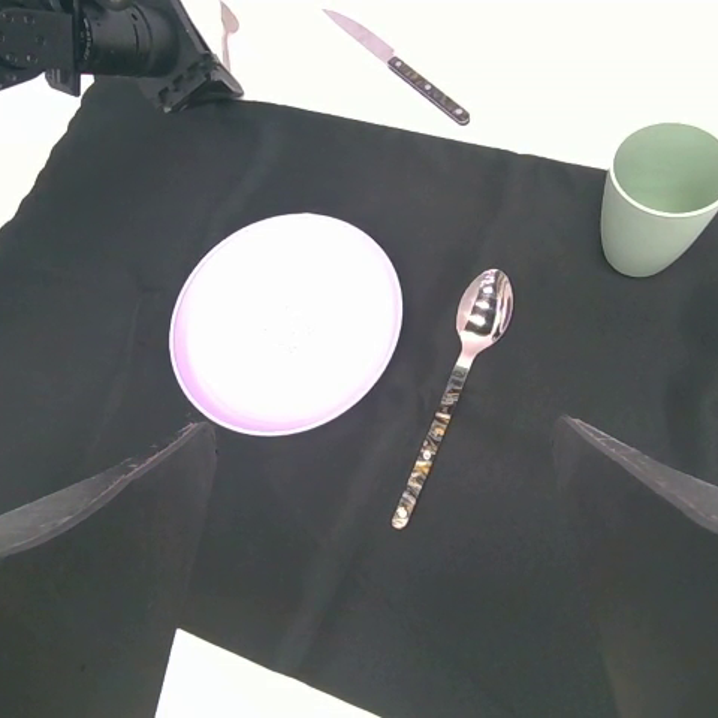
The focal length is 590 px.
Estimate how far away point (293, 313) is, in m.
0.500
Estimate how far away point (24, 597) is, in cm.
7.3
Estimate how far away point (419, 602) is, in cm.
40.5
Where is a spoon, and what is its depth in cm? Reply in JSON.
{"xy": [483, 314], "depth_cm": 45.3}
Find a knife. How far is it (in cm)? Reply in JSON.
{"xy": [364, 36], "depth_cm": 61.3}
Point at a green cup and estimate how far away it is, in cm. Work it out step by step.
Position in the image: (670, 175)
Edge pixels: (611, 167), (703, 229)
Size in pixels = sqrt((703 - 611)**2 + (229 - 167)**2) = 111 px
Real size ~ 7.6 cm
Depth = focal length * real size / size in pixels = 590 * 7.6 / 111 = 40.4 cm
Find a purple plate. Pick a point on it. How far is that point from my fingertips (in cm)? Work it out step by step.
Where the fingertips would meet: pixel (382, 435), depth ~ 14.9 cm
Purple plate: pixel (287, 322), depth ~ 49.8 cm
Forward = object depth - fingertip depth = 49.8 - 14.9 = 34.9 cm
Right of the fingertips ~ -8.4 cm
Down from the fingertips ~ -5.5 cm
Total distance = sqrt(forward**2 + right**2 + down**2) = sqrt(34.9**2 + (-8.4)**2 + (-5.5)**2) = 36.3 cm
